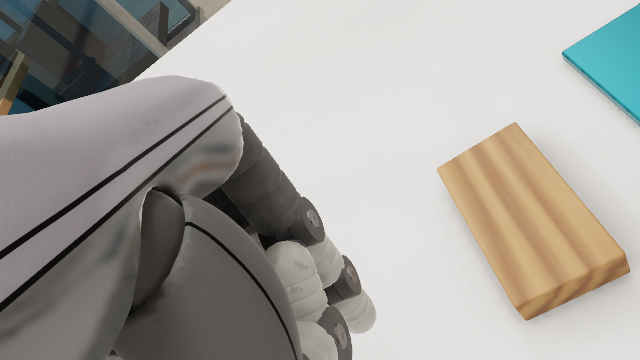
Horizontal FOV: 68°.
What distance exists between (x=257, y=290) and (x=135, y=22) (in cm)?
215.5

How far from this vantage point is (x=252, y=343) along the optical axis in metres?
0.080

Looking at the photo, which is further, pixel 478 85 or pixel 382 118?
pixel 382 118

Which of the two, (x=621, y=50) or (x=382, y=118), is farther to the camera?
(x=382, y=118)

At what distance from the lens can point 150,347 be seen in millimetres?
75

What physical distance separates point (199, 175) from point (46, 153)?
3.8 cm

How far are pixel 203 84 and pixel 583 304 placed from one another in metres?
0.282

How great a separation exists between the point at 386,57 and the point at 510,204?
0.891 feet

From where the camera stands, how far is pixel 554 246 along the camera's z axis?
0.970 ft

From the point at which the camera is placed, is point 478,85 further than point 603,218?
Yes

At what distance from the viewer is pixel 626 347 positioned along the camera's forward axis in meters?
0.271

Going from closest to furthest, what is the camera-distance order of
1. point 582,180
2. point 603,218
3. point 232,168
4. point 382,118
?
point 232,168 → point 603,218 → point 582,180 → point 382,118

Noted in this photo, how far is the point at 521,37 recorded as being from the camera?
0.443 meters

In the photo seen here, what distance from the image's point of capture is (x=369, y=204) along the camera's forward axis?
17.23 inches

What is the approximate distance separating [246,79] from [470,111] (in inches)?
14.90

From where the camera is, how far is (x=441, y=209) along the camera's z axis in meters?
0.391

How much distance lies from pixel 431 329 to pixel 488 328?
4.1cm

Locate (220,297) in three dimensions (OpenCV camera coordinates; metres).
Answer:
(-0.016, 0.019, 0.076)

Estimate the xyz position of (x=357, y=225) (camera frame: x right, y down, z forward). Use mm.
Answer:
(34, 42, 432)

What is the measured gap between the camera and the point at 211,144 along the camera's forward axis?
102 mm

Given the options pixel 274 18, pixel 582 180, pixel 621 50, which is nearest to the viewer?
pixel 582 180

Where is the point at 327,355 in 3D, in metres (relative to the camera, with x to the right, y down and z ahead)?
(0.002, 0.044, 0.117)

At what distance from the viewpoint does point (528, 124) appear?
15.26 inches
